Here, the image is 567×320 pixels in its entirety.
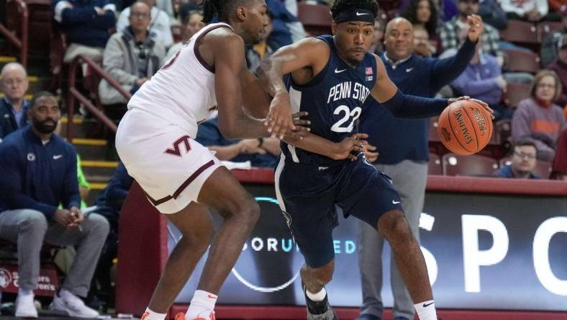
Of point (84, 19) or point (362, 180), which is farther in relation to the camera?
point (84, 19)

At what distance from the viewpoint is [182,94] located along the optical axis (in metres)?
9.87

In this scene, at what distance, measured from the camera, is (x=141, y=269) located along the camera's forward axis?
14361mm

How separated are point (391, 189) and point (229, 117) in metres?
1.75

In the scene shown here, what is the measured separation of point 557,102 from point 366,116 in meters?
10.0

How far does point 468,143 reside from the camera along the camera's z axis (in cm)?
1132

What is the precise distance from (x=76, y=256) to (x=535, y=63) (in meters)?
12.3

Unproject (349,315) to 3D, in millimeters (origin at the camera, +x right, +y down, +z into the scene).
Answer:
(509, 1198, 14470)

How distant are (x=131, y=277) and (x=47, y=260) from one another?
1181mm

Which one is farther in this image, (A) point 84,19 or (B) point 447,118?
(A) point 84,19

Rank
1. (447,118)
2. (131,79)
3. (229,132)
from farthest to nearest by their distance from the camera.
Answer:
(131,79)
(447,118)
(229,132)

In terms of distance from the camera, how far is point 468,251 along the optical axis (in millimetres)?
14960

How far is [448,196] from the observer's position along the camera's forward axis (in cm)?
1511

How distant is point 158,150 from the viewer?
963cm

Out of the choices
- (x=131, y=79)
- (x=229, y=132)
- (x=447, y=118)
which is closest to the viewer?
(x=229, y=132)

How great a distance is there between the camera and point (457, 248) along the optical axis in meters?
14.9

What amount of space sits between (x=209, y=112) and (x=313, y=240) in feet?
5.06

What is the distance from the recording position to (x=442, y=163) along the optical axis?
1970 cm

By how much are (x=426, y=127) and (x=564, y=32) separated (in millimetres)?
11508

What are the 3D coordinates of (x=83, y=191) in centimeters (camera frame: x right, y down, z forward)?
(-182, 29, 1711)

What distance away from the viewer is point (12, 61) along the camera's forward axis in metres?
21.1

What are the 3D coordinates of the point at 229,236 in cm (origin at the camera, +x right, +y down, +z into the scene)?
(-27, 38, 940)

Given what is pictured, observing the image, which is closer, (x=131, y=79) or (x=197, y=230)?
(x=197, y=230)
